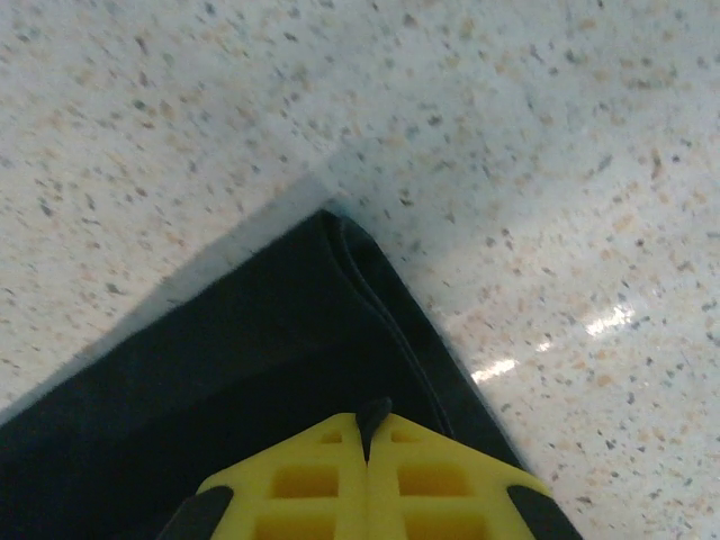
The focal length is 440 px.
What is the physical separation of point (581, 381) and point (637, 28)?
9.4cm

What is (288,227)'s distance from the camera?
0.129 meters

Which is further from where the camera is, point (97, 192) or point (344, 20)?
point (97, 192)

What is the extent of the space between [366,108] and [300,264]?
4.7 centimetres

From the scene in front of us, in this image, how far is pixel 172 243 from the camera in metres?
0.135

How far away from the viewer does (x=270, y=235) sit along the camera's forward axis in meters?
0.130

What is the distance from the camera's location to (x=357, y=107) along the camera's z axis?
116 millimetres

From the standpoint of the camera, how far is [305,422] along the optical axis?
14.2 cm

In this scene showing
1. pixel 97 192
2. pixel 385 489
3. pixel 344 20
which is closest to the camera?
pixel 385 489

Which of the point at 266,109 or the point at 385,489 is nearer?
the point at 385,489

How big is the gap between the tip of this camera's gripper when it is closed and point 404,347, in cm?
4.0

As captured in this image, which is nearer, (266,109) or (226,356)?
(266,109)

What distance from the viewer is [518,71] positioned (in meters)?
0.108

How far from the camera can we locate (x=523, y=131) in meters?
0.112

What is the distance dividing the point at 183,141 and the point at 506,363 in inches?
4.52

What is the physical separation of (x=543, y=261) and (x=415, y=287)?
1.43 inches

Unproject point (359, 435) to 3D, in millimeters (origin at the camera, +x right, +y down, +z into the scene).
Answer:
(0, 29, 80)

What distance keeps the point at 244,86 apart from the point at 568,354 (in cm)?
11.9

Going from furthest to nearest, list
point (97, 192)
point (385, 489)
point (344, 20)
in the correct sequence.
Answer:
point (97, 192), point (344, 20), point (385, 489)

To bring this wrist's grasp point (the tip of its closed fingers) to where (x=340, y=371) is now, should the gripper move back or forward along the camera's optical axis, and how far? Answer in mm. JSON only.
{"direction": "forward", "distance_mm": 44}

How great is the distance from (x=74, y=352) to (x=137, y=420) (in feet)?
0.106

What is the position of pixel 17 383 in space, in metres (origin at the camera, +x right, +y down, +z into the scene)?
(-0.127, 0.040, 0.160)

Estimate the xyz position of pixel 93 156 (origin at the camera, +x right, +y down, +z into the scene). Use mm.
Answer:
(-80, -35, 130)

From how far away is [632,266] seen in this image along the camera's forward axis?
0.119 metres

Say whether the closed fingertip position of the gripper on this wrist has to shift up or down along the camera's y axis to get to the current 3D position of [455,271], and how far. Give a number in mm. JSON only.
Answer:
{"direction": "up", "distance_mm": 35}

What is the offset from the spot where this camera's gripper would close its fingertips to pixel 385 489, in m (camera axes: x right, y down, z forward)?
(0.002, -0.004, -0.031)

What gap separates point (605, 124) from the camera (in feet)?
0.358
